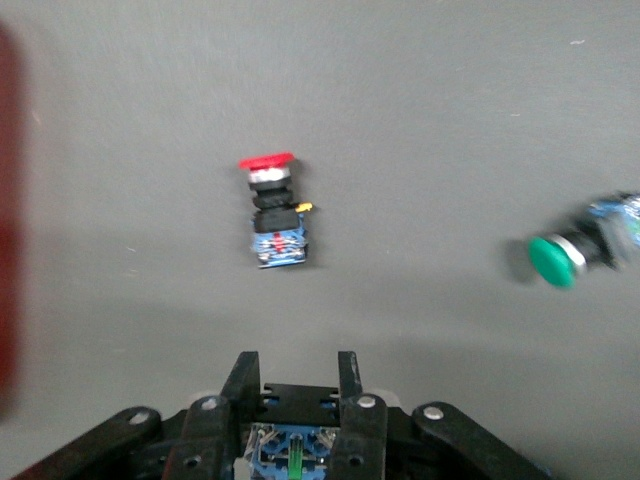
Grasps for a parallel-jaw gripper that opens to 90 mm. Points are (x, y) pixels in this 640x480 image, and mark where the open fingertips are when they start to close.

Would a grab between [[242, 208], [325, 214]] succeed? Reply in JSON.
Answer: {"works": true}

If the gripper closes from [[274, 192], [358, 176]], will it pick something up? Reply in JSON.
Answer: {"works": false, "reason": "finger_hits_object"}

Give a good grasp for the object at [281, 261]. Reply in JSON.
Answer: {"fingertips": [[243, 214], [326, 202]]}

